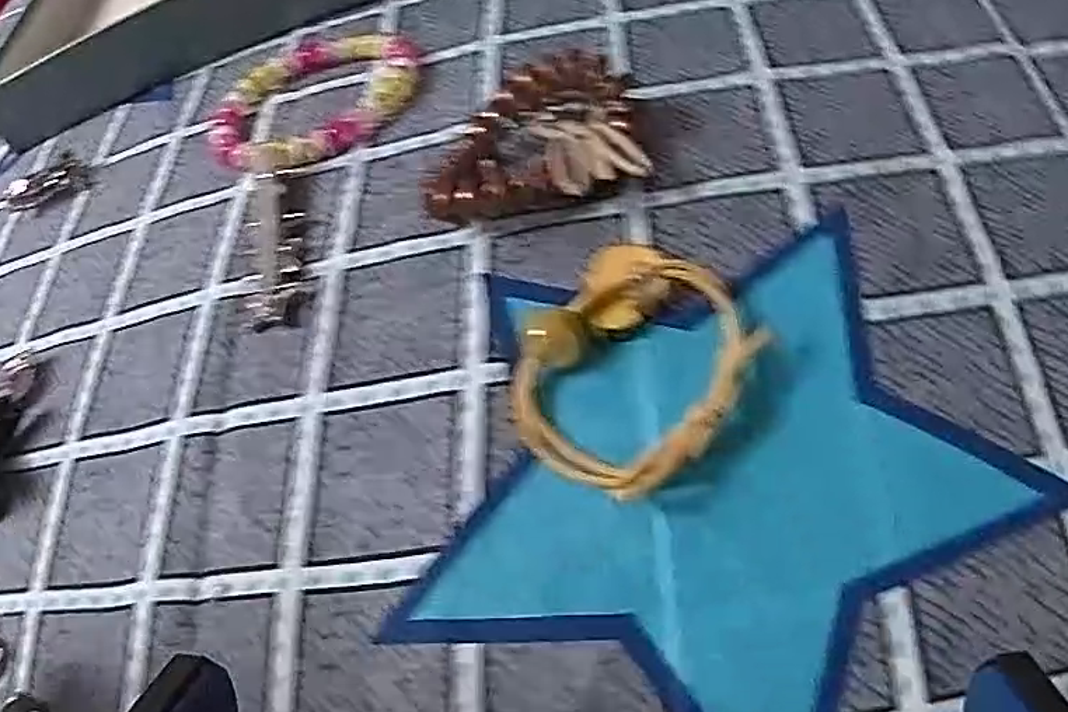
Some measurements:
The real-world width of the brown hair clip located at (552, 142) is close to 5.3 cm.
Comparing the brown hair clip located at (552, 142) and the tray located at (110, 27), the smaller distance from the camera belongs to the brown hair clip.
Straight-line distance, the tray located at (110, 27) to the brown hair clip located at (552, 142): 19.8 cm.
